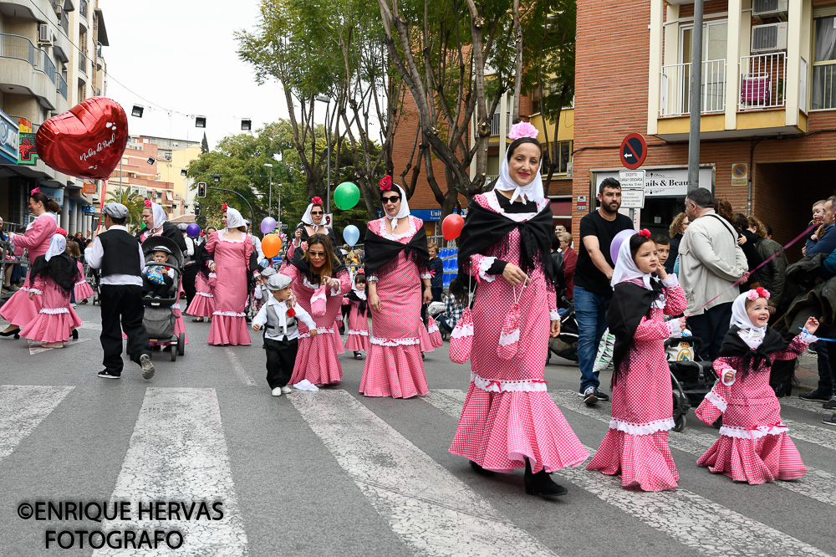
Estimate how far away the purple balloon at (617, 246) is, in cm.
649.4
